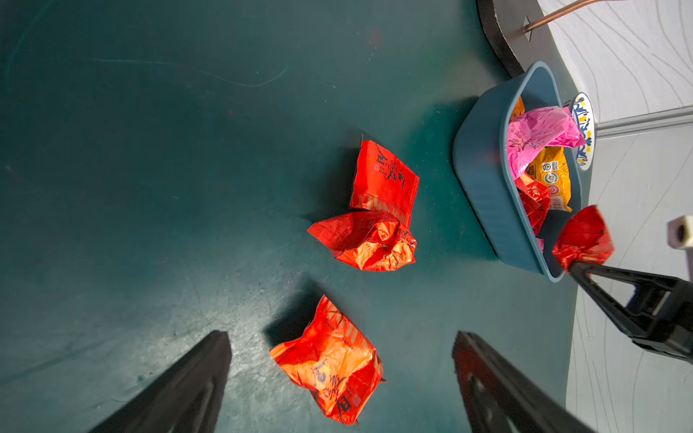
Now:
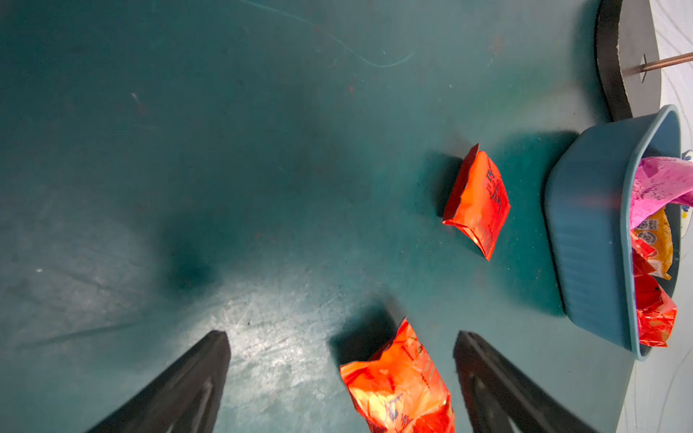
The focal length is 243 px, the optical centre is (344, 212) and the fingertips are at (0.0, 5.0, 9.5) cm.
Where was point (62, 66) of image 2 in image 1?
out of view
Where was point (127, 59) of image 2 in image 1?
out of view
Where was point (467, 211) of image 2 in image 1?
[363, 194]
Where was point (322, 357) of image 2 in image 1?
[256, 346]
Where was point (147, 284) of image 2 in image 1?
[65, 323]
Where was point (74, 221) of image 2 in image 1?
out of view
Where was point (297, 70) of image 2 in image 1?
[171, 108]
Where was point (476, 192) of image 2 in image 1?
[369, 177]
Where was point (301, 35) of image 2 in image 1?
[167, 77]
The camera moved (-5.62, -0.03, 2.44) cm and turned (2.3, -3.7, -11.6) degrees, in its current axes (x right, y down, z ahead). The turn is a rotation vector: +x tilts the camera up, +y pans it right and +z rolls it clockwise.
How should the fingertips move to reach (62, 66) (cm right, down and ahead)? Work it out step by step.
Same point in image 1: out of view, so can't triangulate
Depth by eye ≈ 8.9 cm
Right of the camera ≈ -10.5 cm
Down from the camera ≈ -5.1 cm
From the fingertips = (right, down, depth) − fingertips = (-10.5, -5.1, 8.9) − (0.0, 5.0, 9.5) = (-10.5, -10.1, -0.6) cm
Between the fingers? no
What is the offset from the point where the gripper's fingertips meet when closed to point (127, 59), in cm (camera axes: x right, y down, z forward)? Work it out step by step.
Same point in image 1: out of view, so can't triangulate
Depth by eye ≈ 9.7 cm
Right of the camera ≈ -8.8 cm
Down from the camera ≈ -5.8 cm
From the fingertips = (right, down, depth) − fingertips = (-8.8, -5.8, 9.7) − (0.0, 5.0, 9.5) = (-8.8, -10.8, 0.2) cm
Between the fingers? no
